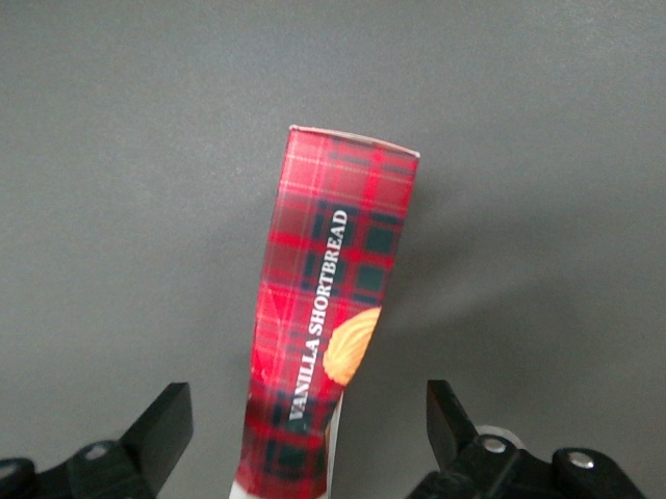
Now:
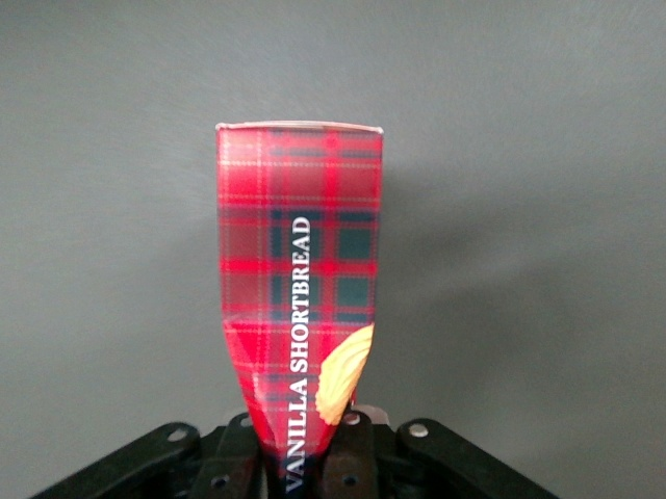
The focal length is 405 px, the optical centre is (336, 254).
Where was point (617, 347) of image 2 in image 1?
[634, 358]
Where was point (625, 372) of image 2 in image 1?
[645, 387]
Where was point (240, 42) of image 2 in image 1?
[195, 14]
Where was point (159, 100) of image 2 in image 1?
[104, 81]
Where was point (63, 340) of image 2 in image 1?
out of view
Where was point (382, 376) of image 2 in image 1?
[365, 396]
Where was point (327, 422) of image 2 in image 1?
moved
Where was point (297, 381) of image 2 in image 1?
moved
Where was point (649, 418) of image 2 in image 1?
out of view
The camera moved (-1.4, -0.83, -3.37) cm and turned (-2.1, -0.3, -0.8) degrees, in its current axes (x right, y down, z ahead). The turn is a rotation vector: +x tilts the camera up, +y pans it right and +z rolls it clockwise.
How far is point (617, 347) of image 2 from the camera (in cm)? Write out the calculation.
Match in image 1: (634, 358)
Lens distortion: small
Corrected for the turn = (634, 358) rotated by (2.1, 0.3, 0.8) degrees = (633, 347)
Disparity in x = 633 - 617 = 16 px
Pixels from centre = 633 - 336 = 297 px
Depth = (focal length × move right - pixels from centre × move ahead) / disparity = (405 × (-1.4) - 297 × (-3.37)) / 16 = (-567 - (-1000.89)) / 16 = 433.89 / 16 = 27.1 cm
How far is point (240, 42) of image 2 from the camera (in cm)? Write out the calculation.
Match in image 1: (195, 14)
Lens distortion: small
Corrected for the turn = (195, 14) rotated by (2.1, 0.3, 0.8) degrees = (198, -8)
Disparity in y = -8 - 42 = -50 px
Pixels from centre = -8 - 254 = -262 px
Depth = (focal length × move down - pixels from centre × move ahead) / disparity = (405 × (-0.83) - (-262) × (-3.37)) / (-50) = (-336.15 - 882.94) / (-50) = -1219.09 / (-50) = 24.4 cm
